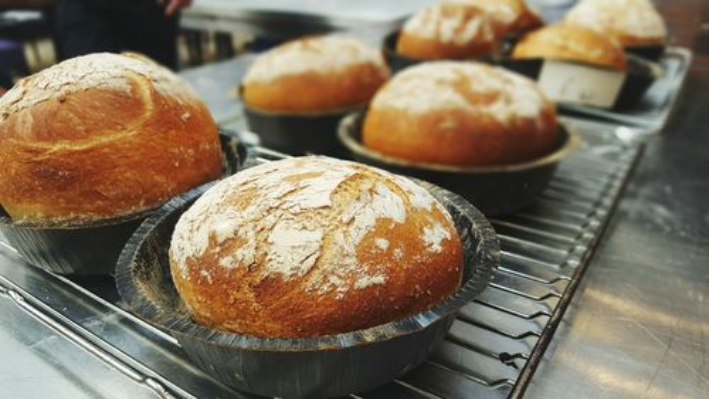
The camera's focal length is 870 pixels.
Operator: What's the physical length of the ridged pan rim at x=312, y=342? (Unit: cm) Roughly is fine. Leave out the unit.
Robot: 22
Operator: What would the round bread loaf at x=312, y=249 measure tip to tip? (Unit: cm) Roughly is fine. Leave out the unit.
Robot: 18
